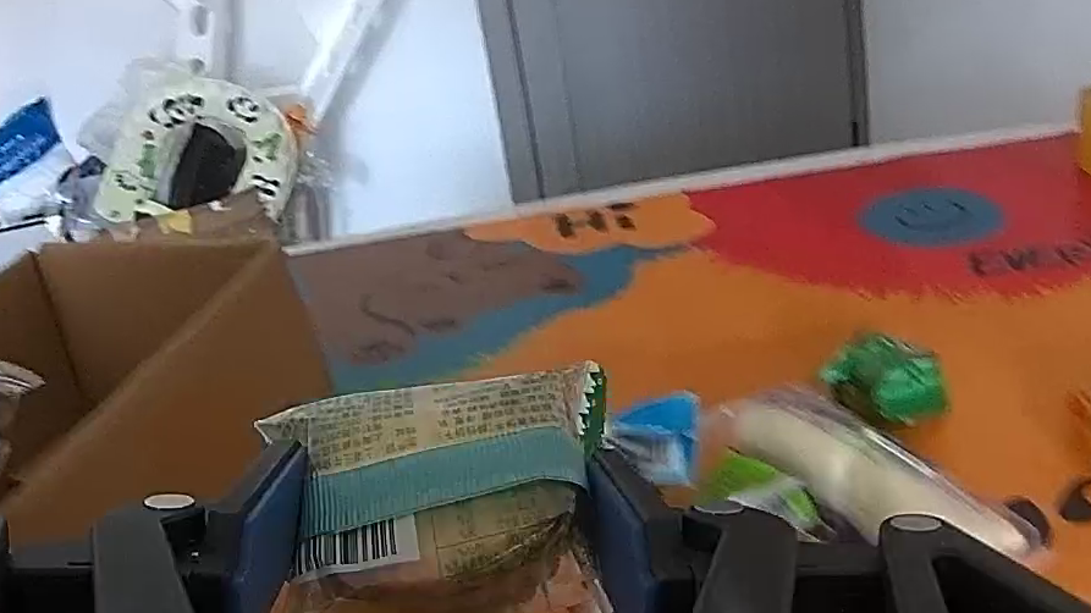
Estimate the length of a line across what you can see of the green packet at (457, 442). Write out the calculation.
Actual span ≈ 4.5 cm
Edges: (311, 470), (604, 415)
Apparent span = √((604 - 311)² + (470 - 415)²) = 298 px
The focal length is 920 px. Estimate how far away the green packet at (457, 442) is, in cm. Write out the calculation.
Distance = focal length × actual span / apparent span = 920 × 4.5 / 298 = 13.9 cm
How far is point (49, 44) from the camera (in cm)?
201.8
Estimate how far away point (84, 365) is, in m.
0.452
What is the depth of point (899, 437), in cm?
33.2
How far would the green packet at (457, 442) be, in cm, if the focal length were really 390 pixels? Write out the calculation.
Distance = focal length × actual span / apparent span = 390 × 4.5 / 298 = 5.9 cm
